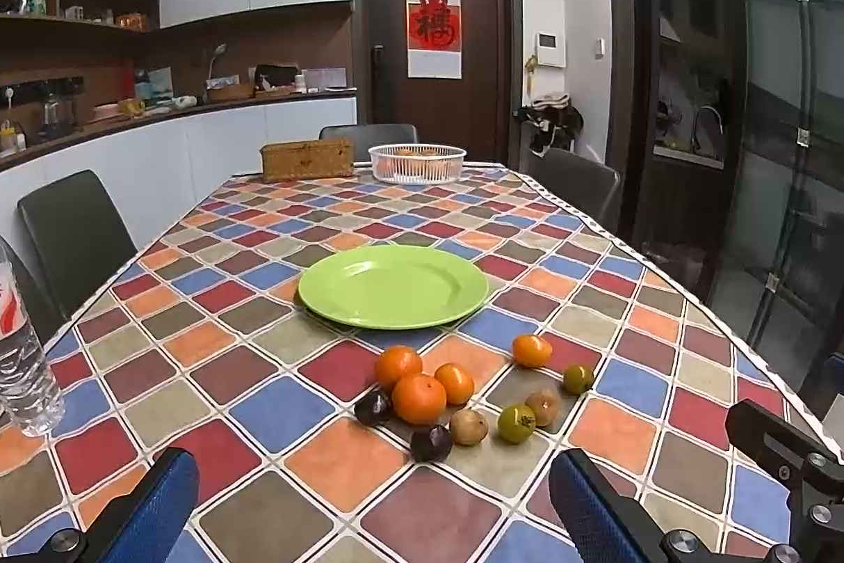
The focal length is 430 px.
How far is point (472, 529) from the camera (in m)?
0.24
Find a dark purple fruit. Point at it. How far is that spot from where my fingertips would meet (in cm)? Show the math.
Where the fingertips would meet: pixel (373, 441), depth: about 13.1 cm
Dark purple fruit: pixel (431, 445), depth: about 28.2 cm
Forward = object depth - fingertip depth = 28.2 - 13.1 = 15.1 cm
Right of the fingertips: about 3.9 cm
Down from the fingertips: about 4.4 cm
Total distance = sqrt(forward^2 + right^2 + down^2) = sqrt(15.1^2 + 3.9^2 + 4.4^2) = 16.2 cm
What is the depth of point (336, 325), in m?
0.45
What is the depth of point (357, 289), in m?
0.51
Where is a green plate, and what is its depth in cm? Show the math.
Location: (388, 288)
Edge pixels: (298, 287), (488, 287)
Size in pixels = 488 - 298 = 190 px
True size: about 21.8 cm
Distance = focal length * true size / size in pixels = 430 * 21.8 / 190 = 49.3 cm
